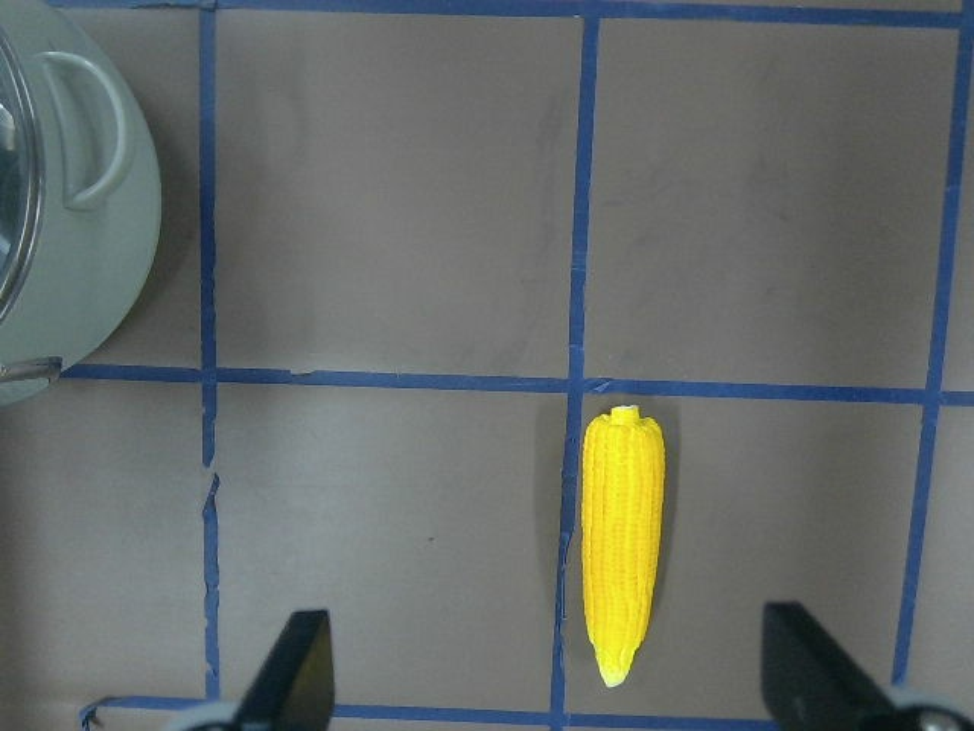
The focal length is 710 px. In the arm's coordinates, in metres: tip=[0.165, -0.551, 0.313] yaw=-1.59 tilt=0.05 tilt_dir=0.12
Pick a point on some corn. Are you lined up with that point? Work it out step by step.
Corn: at (624, 457)
Where the gripper would land: (516, 429)
Gap right in the image ≈ 0.064 m
Gap up in the image ≈ -0.013 m
Image right, in the arm's axes = (cos(yaw), sin(yaw)) = (cos(-1.59), sin(-1.59)) = (-0.019, -1.000)
Image up, in the arm's axes = (-sin(yaw), cos(yaw)) = (1.000, -0.019)
Move = gap right × image right + gap up × image up = 0.064 × (-0.019, -1.000) + (-0.013) × (1.000, -0.019) = (-0.014, -0.064) m
New position = tip + move = (0.165, -0.551) + (-0.014, -0.064) = (0.151, -0.615) m
Distance to move = √((-0.014)² + (-0.064)²) = 0.066 m
Lined up (within 0.02 m)? 0.066 ≥ 0.02, so no
